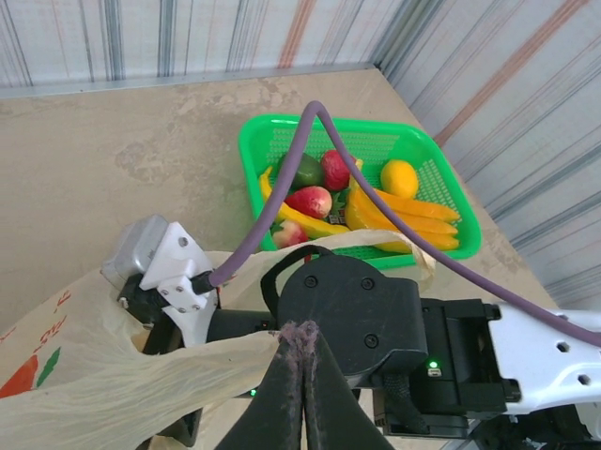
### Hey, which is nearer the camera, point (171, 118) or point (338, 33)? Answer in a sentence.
Pretty sure it's point (171, 118).

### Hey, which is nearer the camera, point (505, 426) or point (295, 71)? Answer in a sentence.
Pretty sure it's point (505, 426).

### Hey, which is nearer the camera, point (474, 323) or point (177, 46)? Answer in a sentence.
Pretty sure it's point (474, 323).

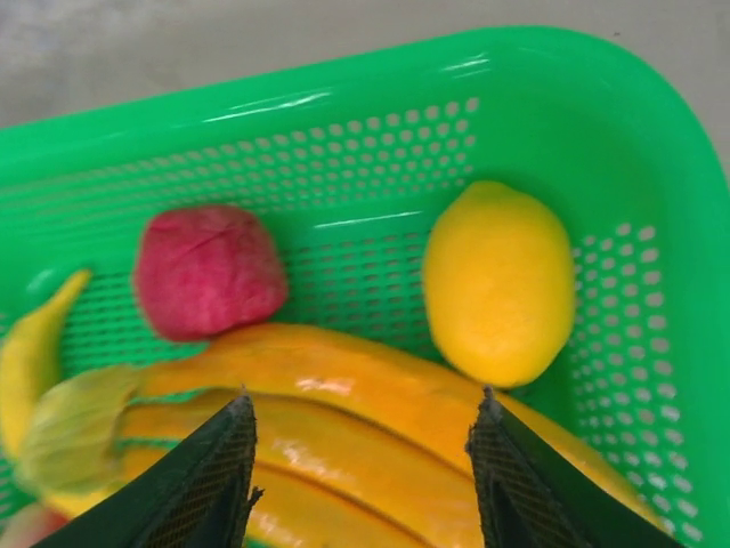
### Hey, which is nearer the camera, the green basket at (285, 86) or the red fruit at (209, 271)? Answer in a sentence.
Pretty sure it's the green basket.

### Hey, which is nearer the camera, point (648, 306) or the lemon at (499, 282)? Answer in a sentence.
Pretty sure it's point (648, 306).

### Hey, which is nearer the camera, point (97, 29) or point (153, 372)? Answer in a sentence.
Pretty sure it's point (153, 372).

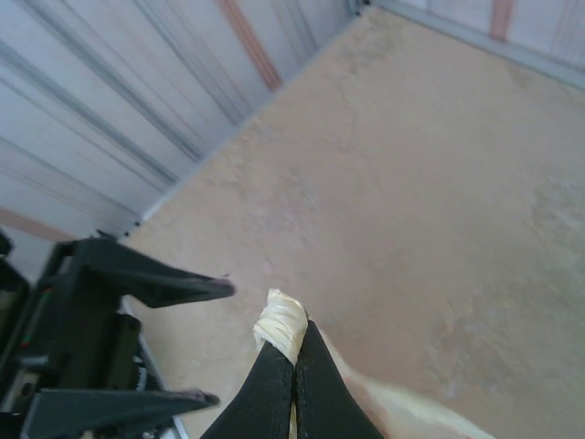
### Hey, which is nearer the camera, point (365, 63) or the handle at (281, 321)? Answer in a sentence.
Pretty sure it's the handle at (281, 321).

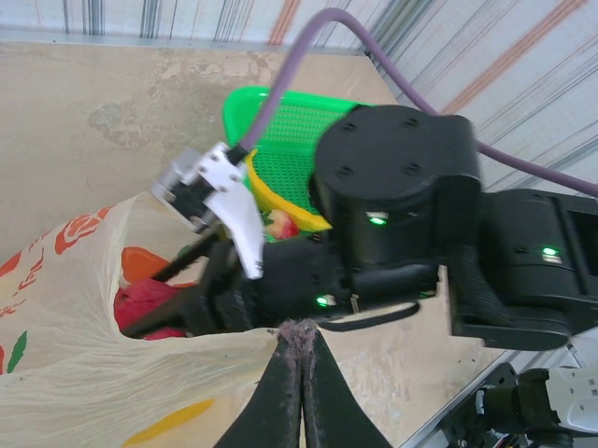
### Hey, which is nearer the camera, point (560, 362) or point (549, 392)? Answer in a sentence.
Pretty sure it's point (549, 392).

